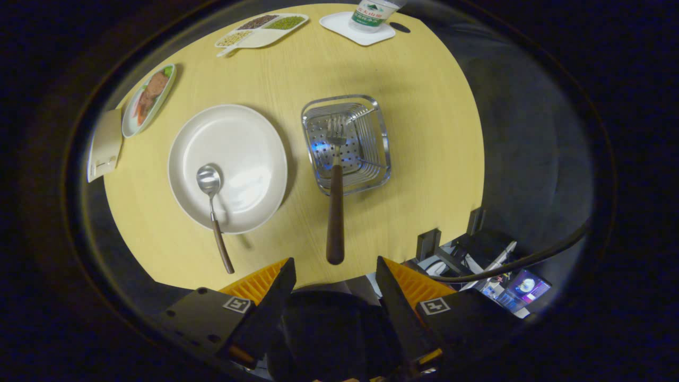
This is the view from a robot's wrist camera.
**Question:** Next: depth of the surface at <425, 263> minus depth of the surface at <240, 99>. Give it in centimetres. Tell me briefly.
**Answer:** 134.6 centimetres.

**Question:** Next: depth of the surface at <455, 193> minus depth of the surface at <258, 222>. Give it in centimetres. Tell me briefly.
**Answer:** 9.0 centimetres.

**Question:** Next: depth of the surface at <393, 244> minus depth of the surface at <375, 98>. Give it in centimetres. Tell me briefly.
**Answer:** 9.0 centimetres.

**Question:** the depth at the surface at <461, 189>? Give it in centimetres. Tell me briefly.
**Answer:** The depth is 33.4 centimetres.

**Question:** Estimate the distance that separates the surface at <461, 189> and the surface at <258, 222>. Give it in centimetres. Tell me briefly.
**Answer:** Estimated: 41.9 centimetres.

